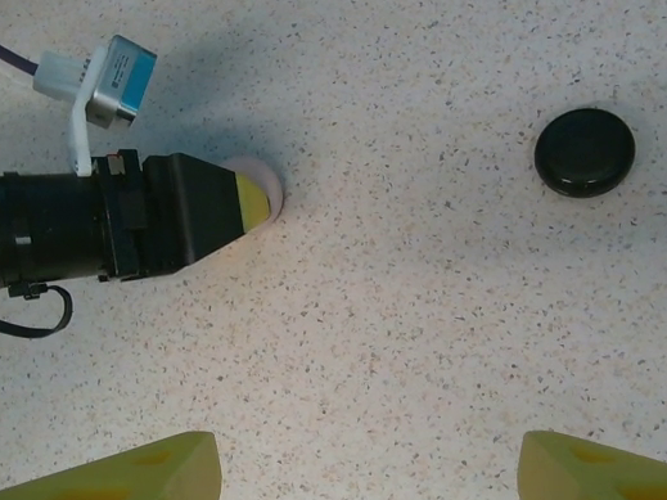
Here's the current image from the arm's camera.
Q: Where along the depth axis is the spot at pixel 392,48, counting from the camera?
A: 34.4 centimetres.
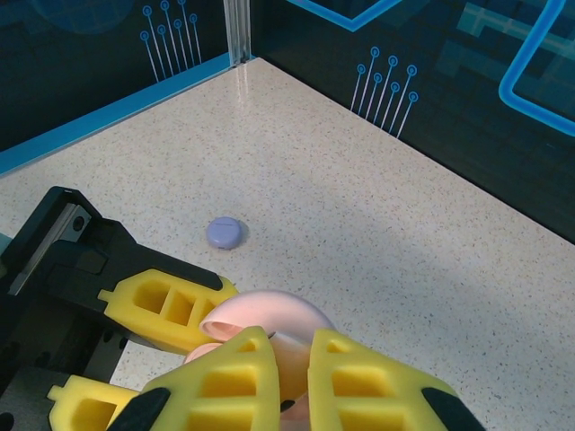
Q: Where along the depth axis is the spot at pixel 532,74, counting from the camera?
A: 44.9 centimetres.
